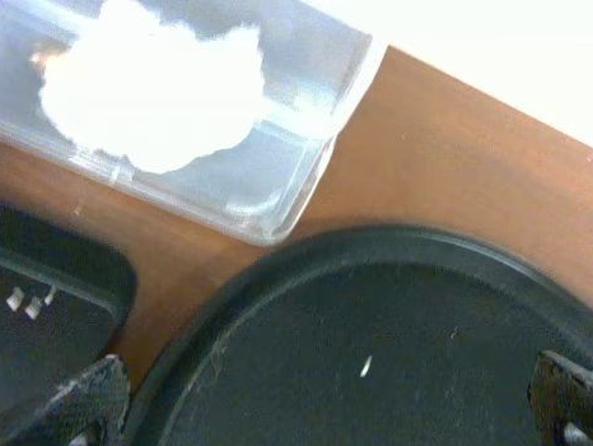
Question: From fingertips to the black tray at pixel [410, 300], what's the distance (cm)?
Answer: 19.3

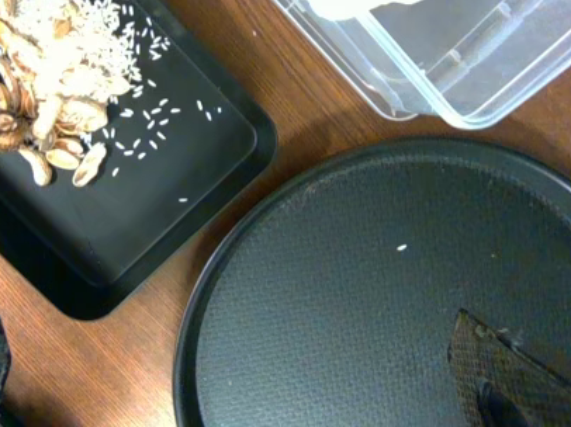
Question: From fingertips to the round black tray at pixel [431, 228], what's the distance (cm)?
Answer: 28.9

